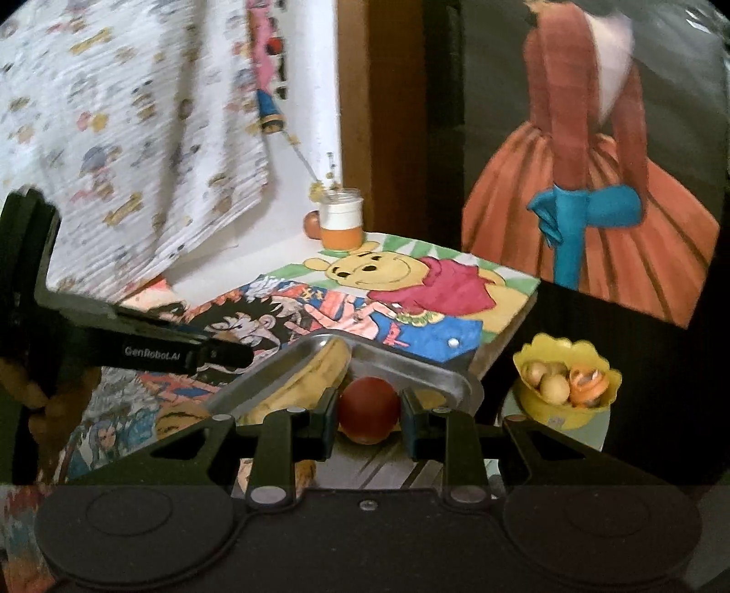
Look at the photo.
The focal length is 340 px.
> What's the distance from my viewpoint to pixel column 351, row 28? (in cm) Number only.
48.4
> Determine whether pixel column 299, row 112 is positioned farther from the camera than pixel column 166, row 291. (yes/no)
yes
> Could you estimate how far pixel column 574, row 289 is from the camera? (in cm) Number only.
65.6
> Range to pixel column 288, row 97? (in cm) Number only.
57.0
> How far apart, point to point, are pixel column 574, row 289 and pixel column 456, row 54? (in cm) Number only.
58.7
> Estimate the distance between the camera and pixel column 364, row 108. (in cm) Number only.
56.2
> Where along the depth axis is pixel column 456, row 54, counting from the camera? (in cm) Number only.
57.6
> What distance is there between pixel column 288, row 97 and pixel column 166, row 291? (in cm) Number only.
43.8
